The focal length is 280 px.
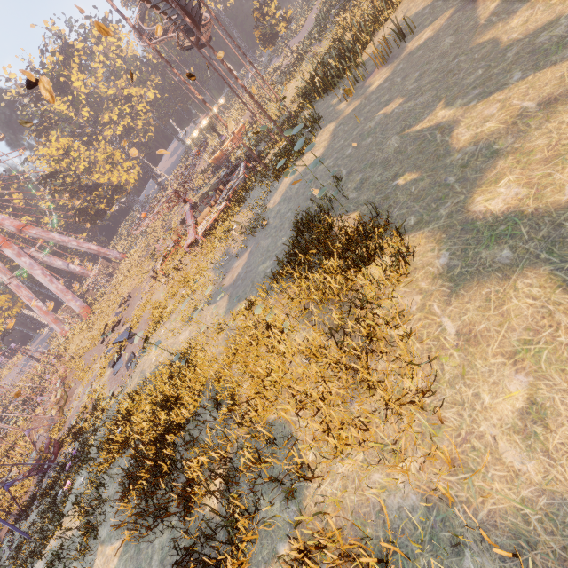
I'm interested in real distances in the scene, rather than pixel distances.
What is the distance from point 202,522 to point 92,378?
22.2 m

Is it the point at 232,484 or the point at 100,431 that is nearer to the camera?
the point at 232,484

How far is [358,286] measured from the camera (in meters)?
5.93

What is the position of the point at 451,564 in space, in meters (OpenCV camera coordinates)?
(1.77, 2.97, 3.01)

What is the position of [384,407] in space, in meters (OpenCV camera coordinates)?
(1.55, 1.90, 4.36)

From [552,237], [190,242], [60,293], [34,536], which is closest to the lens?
[552,237]

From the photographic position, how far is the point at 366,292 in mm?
5742

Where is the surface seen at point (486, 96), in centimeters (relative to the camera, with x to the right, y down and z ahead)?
(479, -444, 671)

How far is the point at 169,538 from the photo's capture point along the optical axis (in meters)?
6.02

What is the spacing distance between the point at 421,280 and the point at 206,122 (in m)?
39.6

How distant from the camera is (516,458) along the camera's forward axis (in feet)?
10.1

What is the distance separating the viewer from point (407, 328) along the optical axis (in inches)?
189

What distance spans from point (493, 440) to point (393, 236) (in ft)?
12.4

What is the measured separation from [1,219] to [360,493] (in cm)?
6189

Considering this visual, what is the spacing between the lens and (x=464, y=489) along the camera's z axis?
3.24 m

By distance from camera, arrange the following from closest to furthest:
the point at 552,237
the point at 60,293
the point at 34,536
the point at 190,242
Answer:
1. the point at 552,237
2. the point at 34,536
3. the point at 190,242
4. the point at 60,293

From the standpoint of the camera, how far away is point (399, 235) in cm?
603

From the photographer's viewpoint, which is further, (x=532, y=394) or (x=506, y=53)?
(x=506, y=53)

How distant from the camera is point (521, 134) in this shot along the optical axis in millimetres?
5379

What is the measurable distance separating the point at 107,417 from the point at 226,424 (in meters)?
8.42

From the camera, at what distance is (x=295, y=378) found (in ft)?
19.2

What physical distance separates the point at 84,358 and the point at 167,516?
1194 inches

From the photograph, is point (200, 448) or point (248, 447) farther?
point (200, 448)
